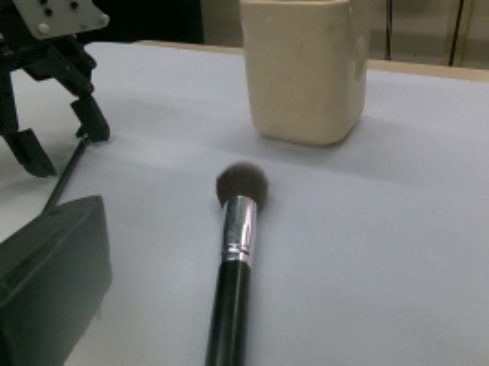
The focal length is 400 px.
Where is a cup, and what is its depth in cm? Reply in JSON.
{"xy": [304, 59], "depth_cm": 27.4}
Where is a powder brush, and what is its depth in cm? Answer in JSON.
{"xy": [233, 275], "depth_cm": 19.1}
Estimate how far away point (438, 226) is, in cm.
23.0
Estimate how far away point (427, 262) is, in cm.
20.7
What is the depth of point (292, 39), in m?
0.27
